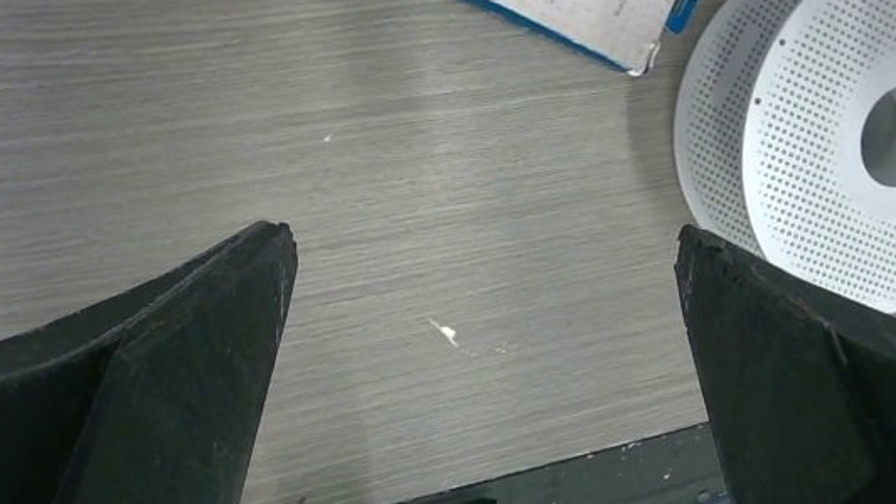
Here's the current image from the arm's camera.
Operator: Sideways distance, fingertips to the round white plastic spool @ (876, 186)? Use centimeters.
Robot: right: 20.3 cm
Operator: How far must you still advance to be level with the round white plastic spool @ (876, 186)? Use centimeters.
Robot: 12.5 cm
